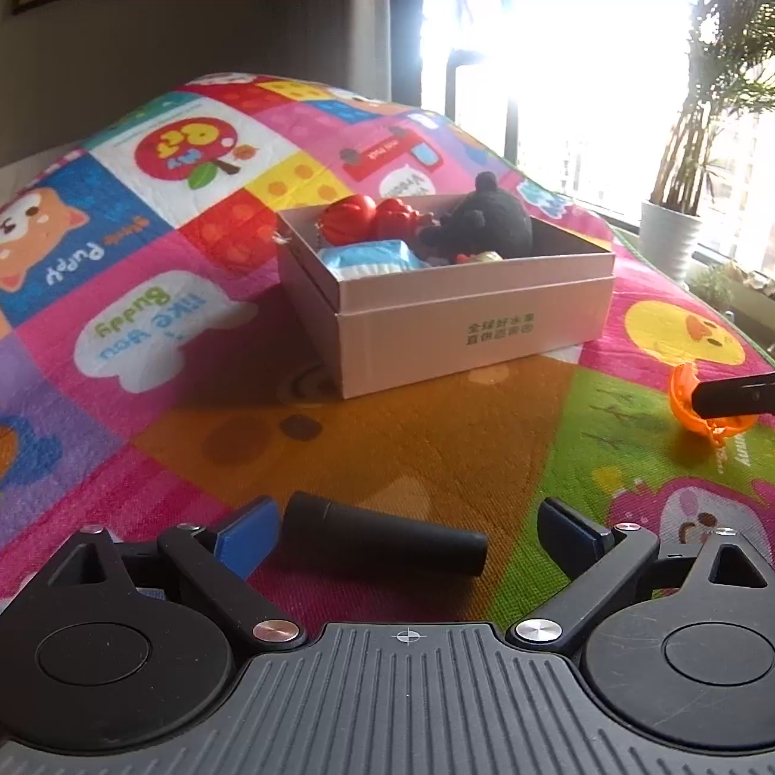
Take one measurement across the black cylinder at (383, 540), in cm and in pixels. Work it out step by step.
Physical size ≈ 1.7 cm
Edge pixels: (379, 561), (390, 514)
Apparent size = √((390 − 379)² + (561 − 514)²) = 48 px
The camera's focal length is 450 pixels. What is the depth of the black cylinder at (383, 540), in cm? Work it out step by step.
Depth = focal length × physical size ÷ apparent size = 450 × 1.7 ÷ 48 = 15.9 cm
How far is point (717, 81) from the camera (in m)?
1.127
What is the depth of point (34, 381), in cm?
25.0
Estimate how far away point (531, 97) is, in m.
2.363
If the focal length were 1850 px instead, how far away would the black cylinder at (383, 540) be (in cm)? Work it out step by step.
Depth = focal length × physical size ÷ apparent size = 1850 × 1.7 ÷ 48 = 65.5 cm
